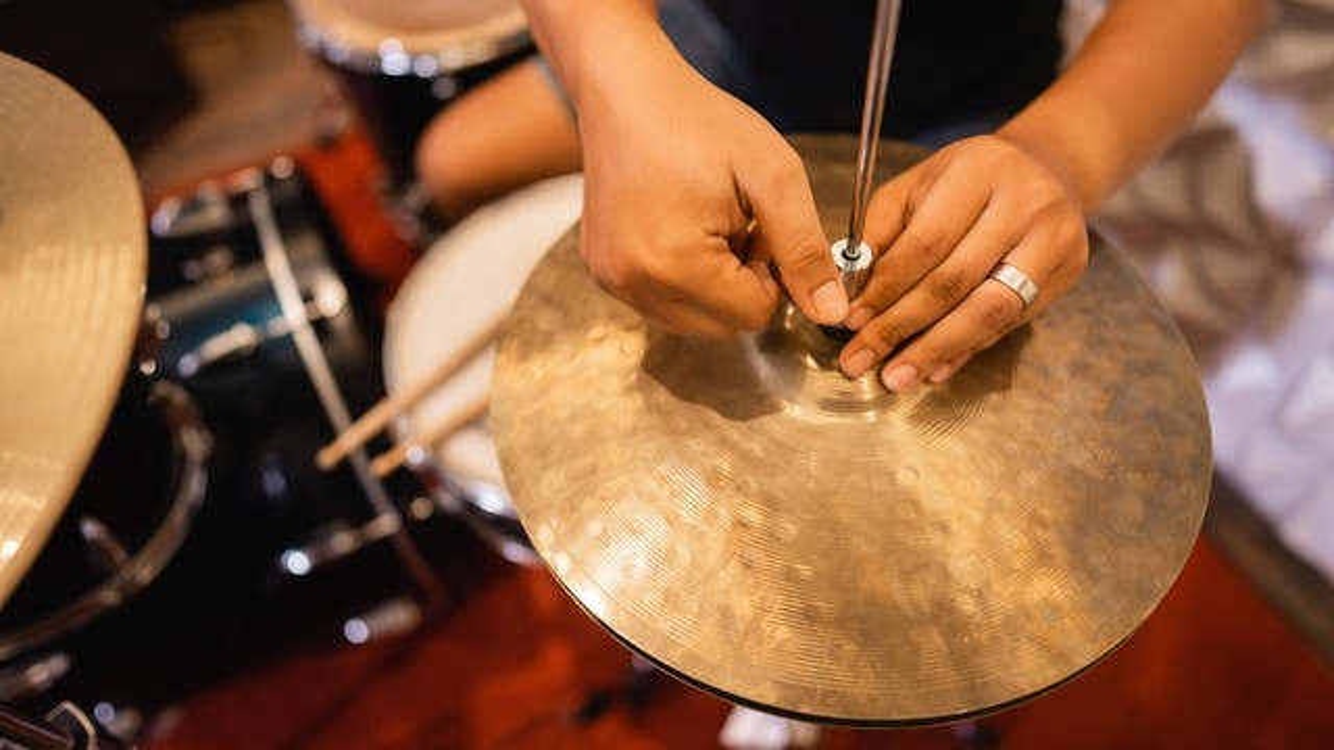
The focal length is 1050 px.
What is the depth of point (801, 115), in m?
0.80
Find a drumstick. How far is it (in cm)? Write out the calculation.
Pixel: (401, 401)
Opposite edges: (317, 465), (499, 326)
Apparent size = √((499 − 317)² + (465 − 326)²) = 229 px
Actual size ≈ 17.0 cm
Depth = focal length × actual size / apparent size = 1050 × 17.0 / 229 = 77.9 cm
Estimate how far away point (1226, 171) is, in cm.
78.0
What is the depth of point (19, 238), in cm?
51.8
